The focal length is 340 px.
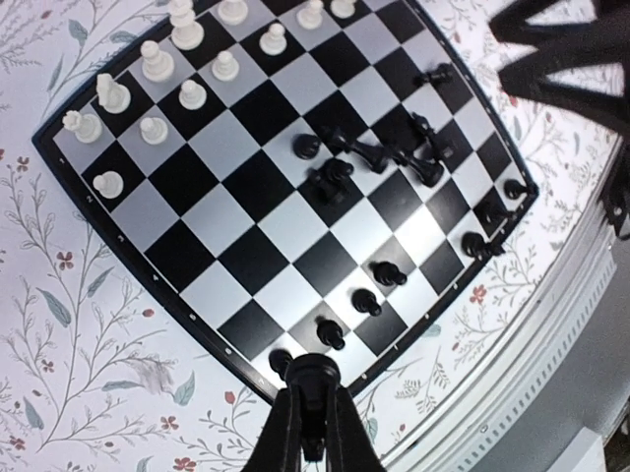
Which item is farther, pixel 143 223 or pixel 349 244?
pixel 349 244

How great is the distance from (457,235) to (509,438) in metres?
0.28

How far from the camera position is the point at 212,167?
0.19m

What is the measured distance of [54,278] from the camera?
0.597 ft

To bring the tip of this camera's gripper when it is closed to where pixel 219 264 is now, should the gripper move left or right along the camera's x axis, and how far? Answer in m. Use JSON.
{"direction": "left", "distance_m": 0.056}

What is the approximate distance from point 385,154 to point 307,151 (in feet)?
0.15

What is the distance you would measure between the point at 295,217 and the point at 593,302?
39.4cm

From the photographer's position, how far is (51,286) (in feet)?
0.60

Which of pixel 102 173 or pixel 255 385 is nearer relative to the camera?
pixel 102 173

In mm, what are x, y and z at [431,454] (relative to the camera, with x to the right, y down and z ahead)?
(120, 225, 272)

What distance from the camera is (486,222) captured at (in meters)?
0.24

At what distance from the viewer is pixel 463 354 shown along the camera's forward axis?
0.27m

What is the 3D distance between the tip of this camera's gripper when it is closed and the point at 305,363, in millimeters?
12

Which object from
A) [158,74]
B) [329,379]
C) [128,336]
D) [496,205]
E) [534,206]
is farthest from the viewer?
[534,206]

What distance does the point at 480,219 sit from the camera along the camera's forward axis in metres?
0.24

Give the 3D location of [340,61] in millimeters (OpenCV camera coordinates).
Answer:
(18, -110, 199)

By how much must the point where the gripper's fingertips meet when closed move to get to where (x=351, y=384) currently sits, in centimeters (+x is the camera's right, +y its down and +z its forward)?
(2.8, 5.8, 12.8)

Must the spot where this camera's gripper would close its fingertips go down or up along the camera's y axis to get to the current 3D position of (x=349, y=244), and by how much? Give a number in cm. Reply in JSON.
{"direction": "up", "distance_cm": 4.3}

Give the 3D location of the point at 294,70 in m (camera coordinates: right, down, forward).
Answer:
(-0.011, -0.100, 0.192)

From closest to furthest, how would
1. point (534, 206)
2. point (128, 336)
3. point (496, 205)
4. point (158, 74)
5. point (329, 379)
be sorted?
point (329, 379) < point (158, 74) < point (128, 336) < point (496, 205) < point (534, 206)

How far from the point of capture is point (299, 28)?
19.0 centimetres

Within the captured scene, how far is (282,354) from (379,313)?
2.67 inches

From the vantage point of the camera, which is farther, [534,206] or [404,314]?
[534,206]

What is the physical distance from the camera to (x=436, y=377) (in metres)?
0.26

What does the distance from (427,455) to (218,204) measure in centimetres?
30.6

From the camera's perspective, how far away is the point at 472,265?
23.8cm

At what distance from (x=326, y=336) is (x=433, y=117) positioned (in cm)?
16.7
